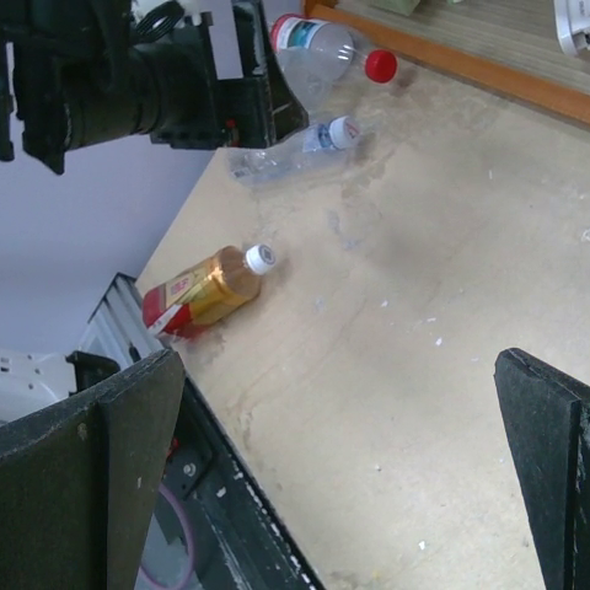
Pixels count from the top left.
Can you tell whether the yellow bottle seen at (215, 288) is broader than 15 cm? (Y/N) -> N
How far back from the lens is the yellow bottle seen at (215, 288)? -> It's about 58.4 cm away.
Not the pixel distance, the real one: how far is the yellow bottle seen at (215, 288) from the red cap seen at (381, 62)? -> Roughly 29.6 cm.
